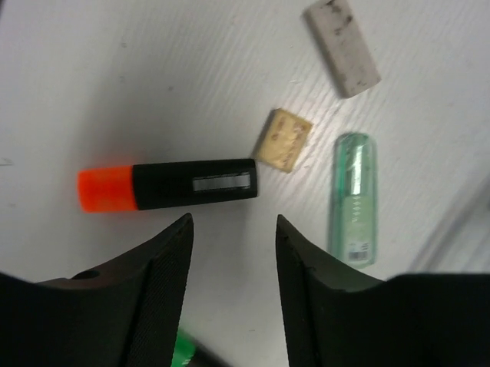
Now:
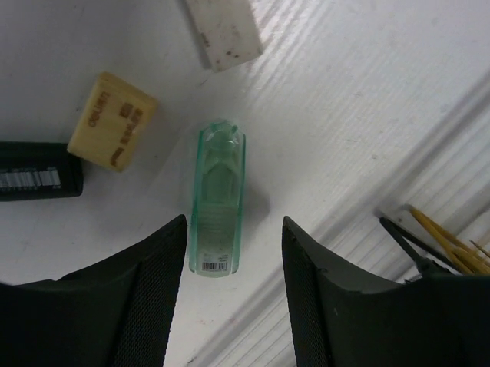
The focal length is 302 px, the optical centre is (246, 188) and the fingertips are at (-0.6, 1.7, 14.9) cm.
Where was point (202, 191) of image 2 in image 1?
[345, 186]
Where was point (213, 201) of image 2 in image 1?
[353, 195]
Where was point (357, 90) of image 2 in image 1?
[449, 101]
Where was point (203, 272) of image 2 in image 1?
[349, 262]
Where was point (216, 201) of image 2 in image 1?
[356, 195]
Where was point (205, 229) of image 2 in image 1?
[349, 221]
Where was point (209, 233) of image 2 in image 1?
[352, 224]
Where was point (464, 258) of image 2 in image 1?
out of view
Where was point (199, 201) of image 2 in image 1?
[342, 195]
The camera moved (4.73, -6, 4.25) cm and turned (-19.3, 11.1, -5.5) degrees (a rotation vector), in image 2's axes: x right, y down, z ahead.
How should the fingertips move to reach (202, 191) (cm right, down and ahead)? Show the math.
Match in image 1: (345, 186)
Lens distortion: small
Corrected for the turn = (345, 186) rotated by (19.3, -11.1, 5.5) degrees = (291, 89)
Parallax in y = 89 - 191 = -102 px
Pixels from centre = 89 - 188 = -99 px
Depth = (focal length × move down - pixels from centre × move ahead) / parallax = (302 × (-6) - (-99) × 4.25) / (-102) = (-1812 - (-420.75)) / (-102) = -1391.25 / (-102) = 13.6 cm
Right of the camera = (x - centre x) × depth / focal length = (202 - 246) × 13.6 / 302 = -2.0 cm
Down from the camera = (y - centre y) × depth / focal length = (191 - 188) × 13.6 / 302 = 0.1 cm
Offset = (right, down, depth) - fingertips = (-2.0, 0.1, 13.6) - (-0.6, 1.7, 14.9) = (-1.4, -1.6, -1.3) cm
Is that point where the fingertips would close? no
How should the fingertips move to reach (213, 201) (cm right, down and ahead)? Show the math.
Match in image 1: (353, 195)
Lens distortion: small
Corrected for the turn = (353, 195) rotated by (19.3, -11.1, 5.5) degrees = (297, 100)
Parallax in y = 100 - 201 = -101 px
Pixels from centre = 100 - 188 = -88 px
Depth = (focal length × move down - pixels from centre × move ahead) / parallax = (302 × (-6) - (-88) × 4.25) / (-101) = (-1812 - (-374)) / (-101) = -1438 / (-101) = 14.2 cm
Right of the camera = (x - centre x) × depth / focal length = (213 - 246) × 14.2 / 302 = -1.6 cm
Down from the camera = (y - centre y) × depth / focal length = (201 - 188) × 14.2 / 302 = 0.6 cm
Offset = (right, down, depth) - fingertips = (-1.6, 0.6, 14.2) - (-0.6, 1.7, 14.9) = (-1.0, -1.1, -0.7) cm
Is that point where the fingertips would close? maybe
